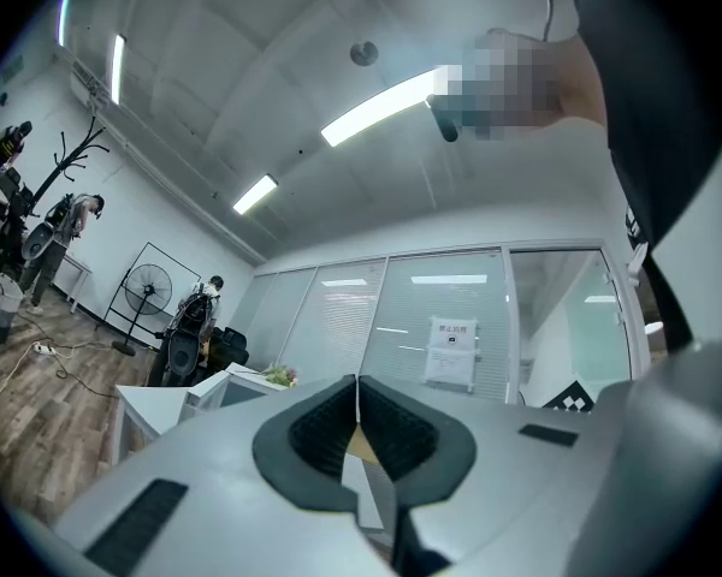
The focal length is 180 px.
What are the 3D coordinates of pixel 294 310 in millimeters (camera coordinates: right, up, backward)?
(-999, -338, -2615)

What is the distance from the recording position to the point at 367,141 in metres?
2.153

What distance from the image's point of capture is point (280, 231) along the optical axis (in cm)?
425.2

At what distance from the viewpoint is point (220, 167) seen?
119.67 inches

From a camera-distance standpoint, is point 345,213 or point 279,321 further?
point 345,213

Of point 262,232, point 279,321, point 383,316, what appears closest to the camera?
point 383,316

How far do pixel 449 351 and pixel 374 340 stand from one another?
0.684m

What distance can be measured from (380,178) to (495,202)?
171.1 centimetres

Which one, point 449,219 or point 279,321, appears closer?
point 449,219

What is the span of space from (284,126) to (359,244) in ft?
7.641

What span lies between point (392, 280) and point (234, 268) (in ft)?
13.372

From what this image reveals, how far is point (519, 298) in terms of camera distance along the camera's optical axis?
1324 millimetres

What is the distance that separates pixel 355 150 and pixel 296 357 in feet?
10.004

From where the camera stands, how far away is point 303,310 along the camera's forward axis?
250.1cm

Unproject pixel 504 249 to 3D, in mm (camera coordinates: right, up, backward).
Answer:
(1382, 367, -1465)

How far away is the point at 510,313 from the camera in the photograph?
122.4 cm

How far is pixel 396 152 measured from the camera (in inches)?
86.06

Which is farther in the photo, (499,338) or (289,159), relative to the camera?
(289,159)

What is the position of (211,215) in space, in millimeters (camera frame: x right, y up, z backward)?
(-3225, 1559, -3065)

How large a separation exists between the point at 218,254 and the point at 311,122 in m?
3.538

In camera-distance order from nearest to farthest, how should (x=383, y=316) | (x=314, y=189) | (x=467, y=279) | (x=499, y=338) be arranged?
(x=499, y=338)
(x=467, y=279)
(x=383, y=316)
(x=314, y=189)

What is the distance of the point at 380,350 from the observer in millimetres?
1635

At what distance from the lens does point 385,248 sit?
2.265 m
